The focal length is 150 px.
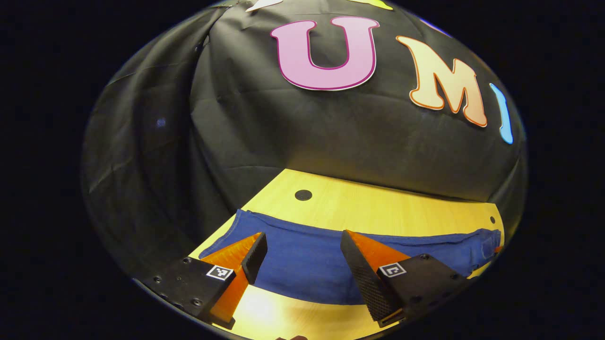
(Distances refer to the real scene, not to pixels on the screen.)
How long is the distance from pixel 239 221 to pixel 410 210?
1.543 ft

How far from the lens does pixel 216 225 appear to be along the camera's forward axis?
701 millimetres

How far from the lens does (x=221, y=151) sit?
2.020ft

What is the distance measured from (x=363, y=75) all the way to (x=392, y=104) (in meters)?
0.111

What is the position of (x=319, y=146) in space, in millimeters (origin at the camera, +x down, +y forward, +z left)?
(-98, 469, -54)

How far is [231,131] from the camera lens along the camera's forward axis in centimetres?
55.4

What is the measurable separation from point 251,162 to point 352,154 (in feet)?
1.336

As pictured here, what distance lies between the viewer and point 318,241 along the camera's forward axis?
0.957 feet

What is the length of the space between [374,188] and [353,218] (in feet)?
0.530

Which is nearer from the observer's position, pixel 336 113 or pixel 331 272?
pixel 331 272

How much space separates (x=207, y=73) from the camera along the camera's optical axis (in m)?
0.419

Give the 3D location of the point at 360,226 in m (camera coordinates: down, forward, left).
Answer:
(0.145, 0.325, -0.140)

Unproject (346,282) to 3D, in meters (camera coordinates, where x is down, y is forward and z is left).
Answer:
(0.222, 0.196, -0.078)

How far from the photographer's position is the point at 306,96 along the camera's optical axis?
1.261ft

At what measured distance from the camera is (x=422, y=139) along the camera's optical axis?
31.2 cm

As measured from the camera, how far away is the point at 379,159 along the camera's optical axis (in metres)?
0.407

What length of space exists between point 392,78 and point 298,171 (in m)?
0.473

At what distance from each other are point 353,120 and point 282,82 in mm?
248

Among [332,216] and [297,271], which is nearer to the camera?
[297,271]

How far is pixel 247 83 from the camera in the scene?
41.5 cm

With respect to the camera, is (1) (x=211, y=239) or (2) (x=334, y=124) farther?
(2) (x=334, y=124)
